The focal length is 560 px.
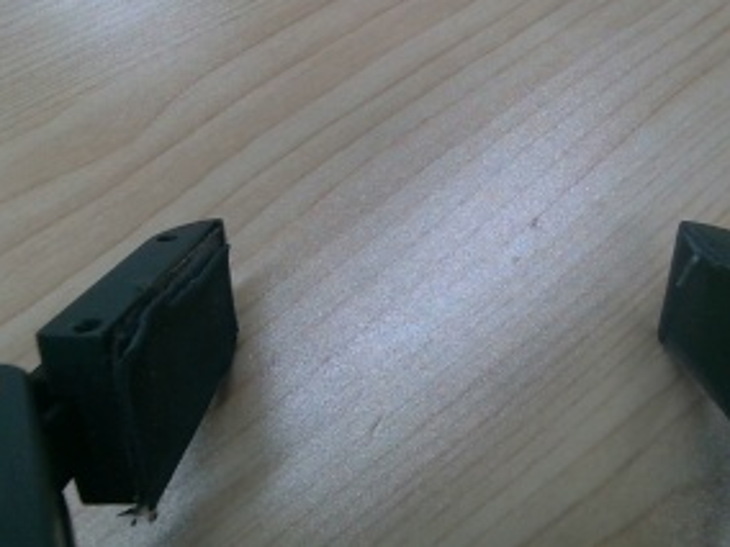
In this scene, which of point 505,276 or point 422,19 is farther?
point 422,19

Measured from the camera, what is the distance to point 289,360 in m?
0.10

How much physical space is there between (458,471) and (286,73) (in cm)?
9.5

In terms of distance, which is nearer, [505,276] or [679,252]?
[679,252]

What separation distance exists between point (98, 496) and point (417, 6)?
12.5 centimetres

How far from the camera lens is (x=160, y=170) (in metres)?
0.12

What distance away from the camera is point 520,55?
131mm

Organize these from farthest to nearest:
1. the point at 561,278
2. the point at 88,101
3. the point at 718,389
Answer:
the point at 88,101, the point at 561,278, the point at 718,389

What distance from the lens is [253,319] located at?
0.354 feet

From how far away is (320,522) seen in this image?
0.09 metres

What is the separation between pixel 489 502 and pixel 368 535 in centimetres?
2.1

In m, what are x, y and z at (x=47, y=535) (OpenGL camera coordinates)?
(-0.027, -0.022, -0.050)

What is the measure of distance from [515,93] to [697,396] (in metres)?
0.07

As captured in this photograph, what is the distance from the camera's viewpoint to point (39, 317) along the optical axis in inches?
4.35

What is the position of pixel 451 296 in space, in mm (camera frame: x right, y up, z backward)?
(17, -4, -107)

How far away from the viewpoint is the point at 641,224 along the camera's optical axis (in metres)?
0.11

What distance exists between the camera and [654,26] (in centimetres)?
13.3

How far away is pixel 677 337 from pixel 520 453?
0.112ft

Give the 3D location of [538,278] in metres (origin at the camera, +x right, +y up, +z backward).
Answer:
(0.034, -0.001, -0.108)

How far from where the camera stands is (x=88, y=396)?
0.07 meters

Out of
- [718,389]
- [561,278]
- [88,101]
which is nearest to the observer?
[718,389]

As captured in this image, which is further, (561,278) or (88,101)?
(88,101)

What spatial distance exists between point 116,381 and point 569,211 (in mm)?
89
